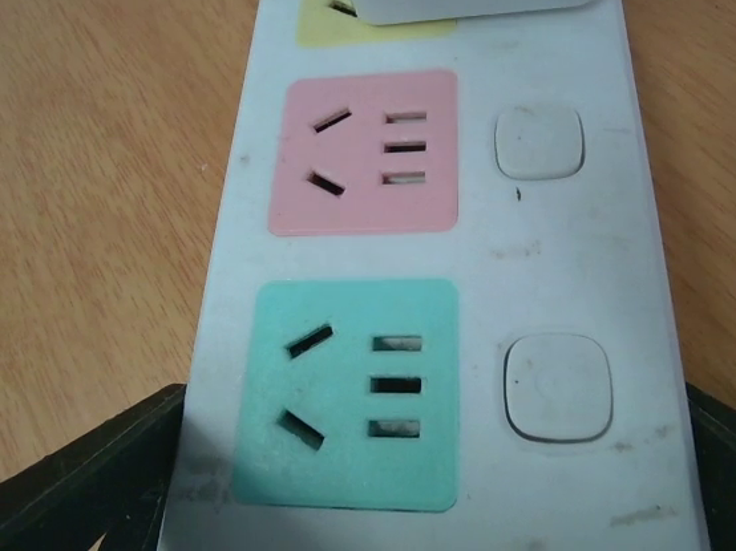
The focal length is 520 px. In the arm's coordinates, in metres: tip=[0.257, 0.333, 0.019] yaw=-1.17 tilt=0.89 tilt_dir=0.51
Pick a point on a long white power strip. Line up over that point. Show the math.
Long white power strip: pixel (435, 365)
Going straight down, the gripper lands at: (424, 413)
Error right in the image ≈ 0.004 m
Error up in the image ≈ 0.005 m
Image right, in the arm's axes = (cos(yaw), sin(yaw)) = (cos(-1.17), sin(-1.17)) = (0.390, -0.921)
Image up, in the arm's axes = (-sin(yaw), cos(yaw)) = (0.921, 0.390)
Move = error right · image right + error up · image up = 0.004 · (0.390, -0.921) + 0.005 · (0.921, 0.390) = (0.006, -0.002) m
Goal = tip + move = (0.257, 0.333) + (0.006, -0.002) = (0.263, 0.331) m
Length of the move = √(0.006² + (-0.002)²) = 0.006 m
Lined up already (within 0.02 m)? 0.006 < 0.02, so yes
